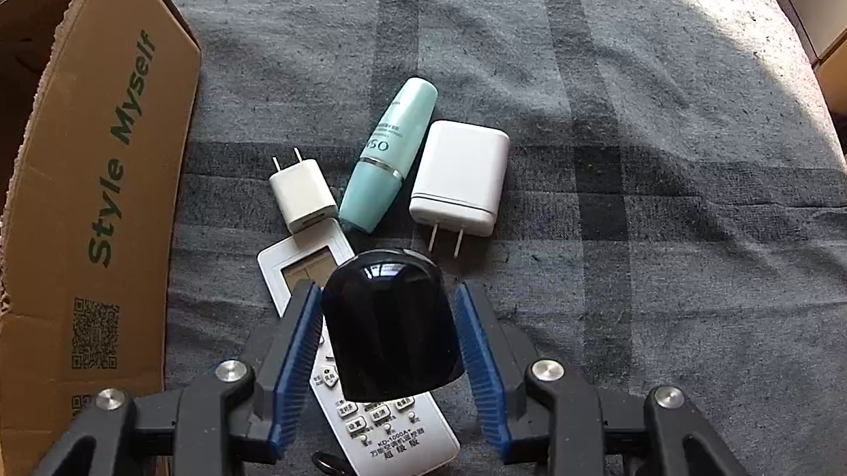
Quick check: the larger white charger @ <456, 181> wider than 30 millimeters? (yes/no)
yes
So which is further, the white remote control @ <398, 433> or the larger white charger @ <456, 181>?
the larger white charger
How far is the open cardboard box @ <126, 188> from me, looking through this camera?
17.9 centimeters
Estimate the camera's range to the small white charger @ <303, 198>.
20.5 centimeters
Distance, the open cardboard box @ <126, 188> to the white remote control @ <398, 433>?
17.3 centimeters
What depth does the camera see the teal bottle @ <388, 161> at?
21.1 centimeters
